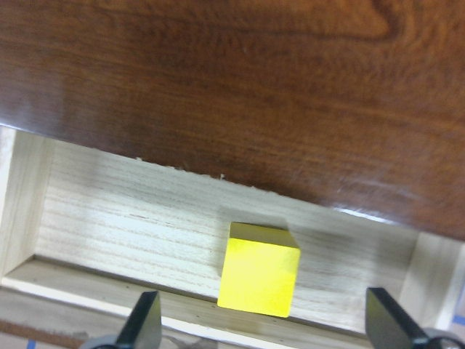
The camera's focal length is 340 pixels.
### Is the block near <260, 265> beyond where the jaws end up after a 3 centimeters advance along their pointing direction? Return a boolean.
True

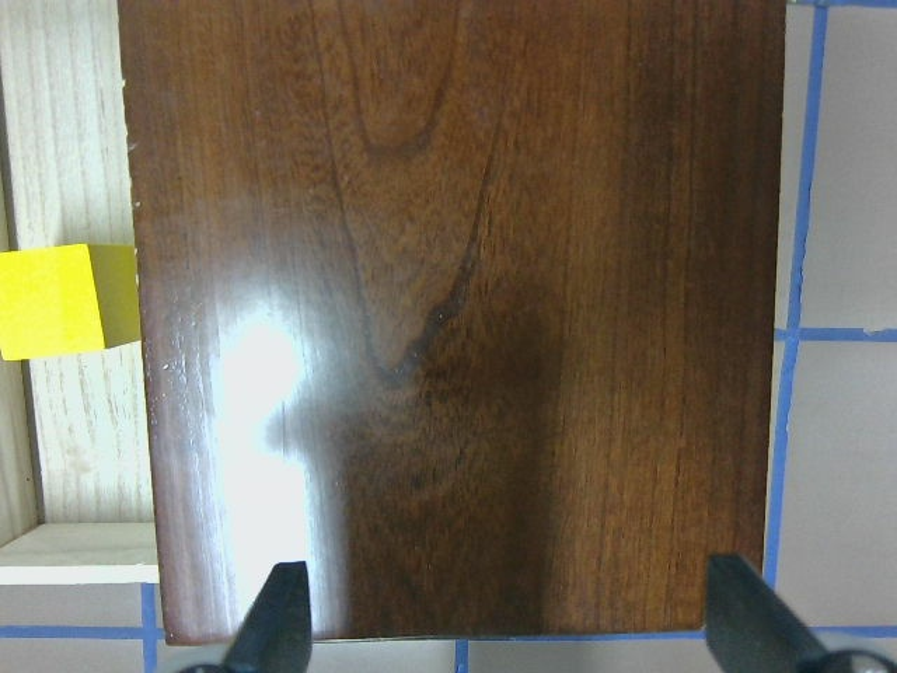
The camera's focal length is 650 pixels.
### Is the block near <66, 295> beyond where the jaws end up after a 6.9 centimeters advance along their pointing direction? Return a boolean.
True

